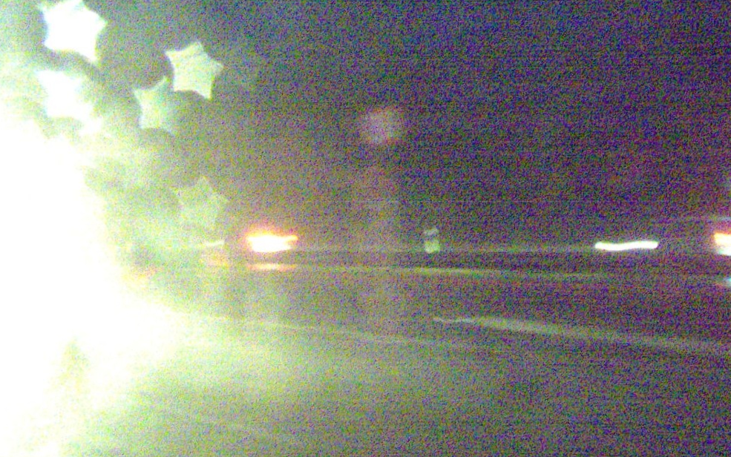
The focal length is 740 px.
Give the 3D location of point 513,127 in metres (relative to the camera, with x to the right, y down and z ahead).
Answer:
(6.58, -4.34, 32.65)

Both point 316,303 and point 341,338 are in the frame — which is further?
point 316,303

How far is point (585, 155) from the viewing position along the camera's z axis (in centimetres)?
3066

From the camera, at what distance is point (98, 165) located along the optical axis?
61028 mm

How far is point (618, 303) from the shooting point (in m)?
8.93

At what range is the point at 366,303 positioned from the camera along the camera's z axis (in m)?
13.3

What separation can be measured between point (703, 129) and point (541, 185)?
24.4 feet

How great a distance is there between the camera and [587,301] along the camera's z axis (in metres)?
9.18

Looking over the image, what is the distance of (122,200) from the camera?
195 feet

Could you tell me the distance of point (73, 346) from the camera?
35.4 ft

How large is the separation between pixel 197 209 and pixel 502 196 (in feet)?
77.3

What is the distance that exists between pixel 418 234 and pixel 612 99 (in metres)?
12.6

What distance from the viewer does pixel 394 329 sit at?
430 inches

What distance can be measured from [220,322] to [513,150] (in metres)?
21.5

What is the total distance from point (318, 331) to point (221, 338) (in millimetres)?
1511

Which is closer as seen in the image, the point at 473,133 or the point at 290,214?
the point at 473,133

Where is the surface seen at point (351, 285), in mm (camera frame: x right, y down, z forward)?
(-221, 895, 11979)

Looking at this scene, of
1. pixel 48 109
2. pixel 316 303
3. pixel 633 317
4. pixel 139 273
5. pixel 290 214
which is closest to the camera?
pixel 633 317

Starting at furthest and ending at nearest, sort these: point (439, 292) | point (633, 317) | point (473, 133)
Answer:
point (473, 133)
point (439, 292)
point (633, 317)

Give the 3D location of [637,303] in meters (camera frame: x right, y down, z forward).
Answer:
(3.32, 0.89, 8.83)

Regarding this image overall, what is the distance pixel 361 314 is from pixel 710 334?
5.89m

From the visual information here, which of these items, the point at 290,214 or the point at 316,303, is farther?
the point at 290,214

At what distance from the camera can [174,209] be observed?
50.5 meters
